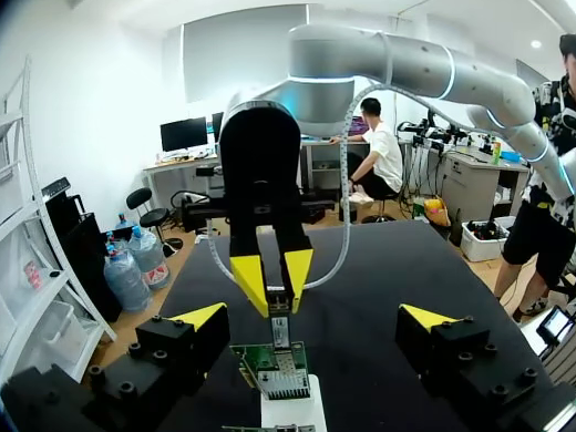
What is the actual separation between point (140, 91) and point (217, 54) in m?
1.040

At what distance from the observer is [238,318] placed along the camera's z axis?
385mm

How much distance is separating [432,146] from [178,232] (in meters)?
2.760

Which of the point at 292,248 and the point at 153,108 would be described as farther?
the point at 153,108

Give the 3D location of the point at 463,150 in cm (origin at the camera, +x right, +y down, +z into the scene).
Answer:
(177.6, -70.1, 182.5)

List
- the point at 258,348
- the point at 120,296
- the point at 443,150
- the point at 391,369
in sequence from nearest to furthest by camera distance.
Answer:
the point at 258,348
the point at 391,369
the point at 120,296
the point at 443,150

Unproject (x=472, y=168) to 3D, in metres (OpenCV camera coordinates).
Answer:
(1.396, -0.378, 1.348)

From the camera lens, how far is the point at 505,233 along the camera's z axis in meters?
1.302

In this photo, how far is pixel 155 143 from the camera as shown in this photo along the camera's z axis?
97.88 inches

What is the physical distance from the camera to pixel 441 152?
5.479ft

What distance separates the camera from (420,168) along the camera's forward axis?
2129 mm

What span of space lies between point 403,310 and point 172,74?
3392 mm

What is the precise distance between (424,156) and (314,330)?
230.8 centimetres

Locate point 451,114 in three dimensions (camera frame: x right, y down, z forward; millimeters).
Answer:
(2128, -1387, 2327)

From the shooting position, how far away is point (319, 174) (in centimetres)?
263.3

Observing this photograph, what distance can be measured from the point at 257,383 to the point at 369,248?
42.0 centimetres

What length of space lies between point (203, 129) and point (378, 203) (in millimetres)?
2201

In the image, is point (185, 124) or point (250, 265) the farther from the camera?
point (185, 124)

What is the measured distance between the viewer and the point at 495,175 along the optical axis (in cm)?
133.3

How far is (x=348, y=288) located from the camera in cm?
42.6

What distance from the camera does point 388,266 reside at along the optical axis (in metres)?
0.469

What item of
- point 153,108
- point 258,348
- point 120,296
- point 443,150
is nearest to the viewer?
point 258,348
